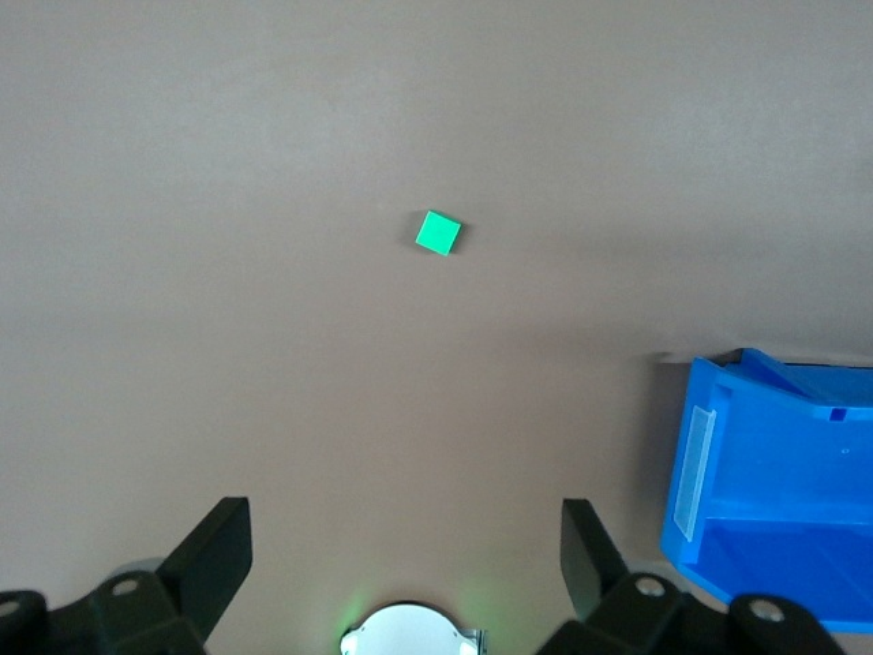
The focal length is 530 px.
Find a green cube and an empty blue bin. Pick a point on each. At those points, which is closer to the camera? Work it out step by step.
Green cube: pixel (438, 232), depth ≈ 55.1 cm
Empty blue bin: pixel (764, 464), depth ≈ 62.7 cm
Compare the depths: 55.1 < 62.7
Closer: green cube
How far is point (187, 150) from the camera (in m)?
0.56
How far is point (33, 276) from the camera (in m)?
0.60
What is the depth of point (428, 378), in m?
0.61
